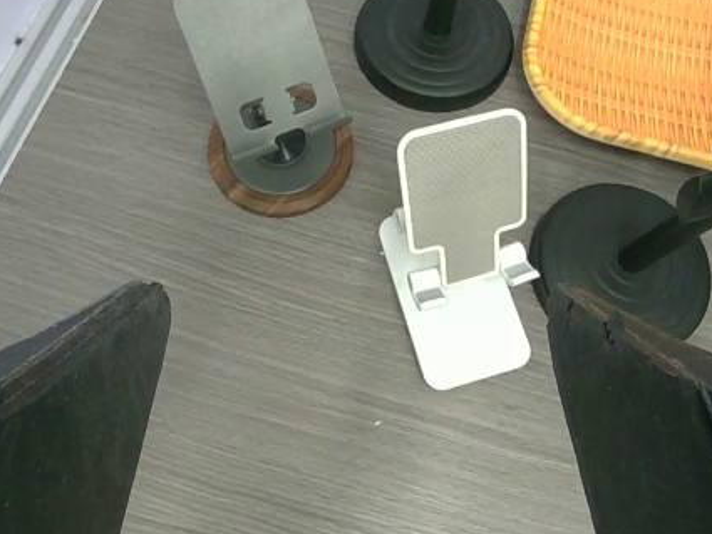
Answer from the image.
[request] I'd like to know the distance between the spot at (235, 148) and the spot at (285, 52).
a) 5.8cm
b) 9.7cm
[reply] a
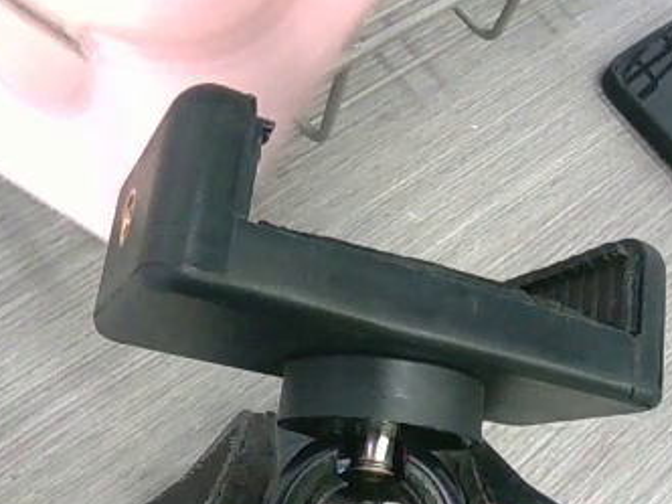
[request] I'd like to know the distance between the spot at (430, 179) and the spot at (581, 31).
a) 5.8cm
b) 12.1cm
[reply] b
